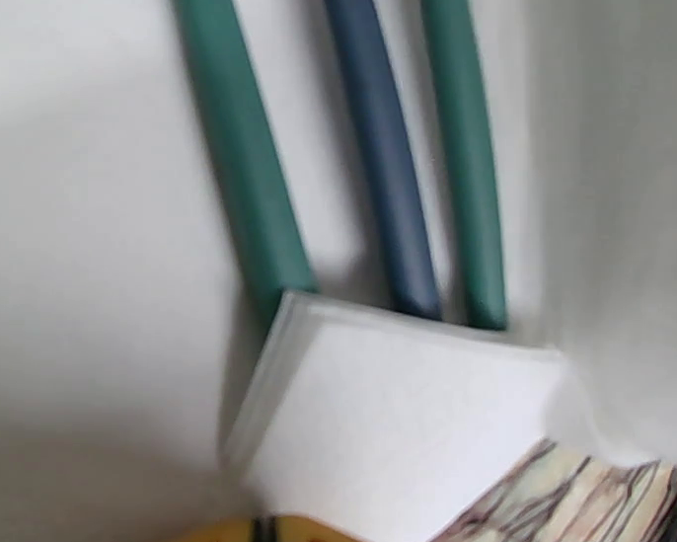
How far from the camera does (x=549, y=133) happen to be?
127mm

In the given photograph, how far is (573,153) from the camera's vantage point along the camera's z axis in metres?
0.134

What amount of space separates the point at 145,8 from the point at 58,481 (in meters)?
0.059

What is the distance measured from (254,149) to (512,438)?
0.085 metres

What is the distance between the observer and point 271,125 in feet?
0.265

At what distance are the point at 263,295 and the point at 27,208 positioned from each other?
33mm

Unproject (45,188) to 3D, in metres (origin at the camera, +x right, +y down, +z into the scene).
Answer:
(-0.032, -0.009, 0.067)

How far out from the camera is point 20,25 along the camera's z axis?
2.42 inches

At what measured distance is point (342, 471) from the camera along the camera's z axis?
0.099m

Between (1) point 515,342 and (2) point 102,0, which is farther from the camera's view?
(1) point 515,342

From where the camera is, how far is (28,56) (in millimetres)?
63

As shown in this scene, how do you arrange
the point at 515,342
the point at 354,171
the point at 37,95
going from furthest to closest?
the point at 515,342 → the point at 354,171 → the point at 37,95

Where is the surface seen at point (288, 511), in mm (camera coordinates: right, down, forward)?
(-7, 37, 97)

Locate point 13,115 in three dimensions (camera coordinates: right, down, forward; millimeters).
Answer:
(-35, -16, 63)

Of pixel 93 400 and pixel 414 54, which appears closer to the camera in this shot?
pixel 93 400

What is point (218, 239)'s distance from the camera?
0.082 meters

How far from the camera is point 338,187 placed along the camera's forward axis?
0.308ft

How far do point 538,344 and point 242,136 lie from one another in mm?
84

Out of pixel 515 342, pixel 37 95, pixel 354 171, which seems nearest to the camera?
pixel 37 95

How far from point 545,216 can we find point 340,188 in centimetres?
5.6

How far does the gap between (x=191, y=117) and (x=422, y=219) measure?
0.038 m

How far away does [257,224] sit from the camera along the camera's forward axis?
0.270 ft
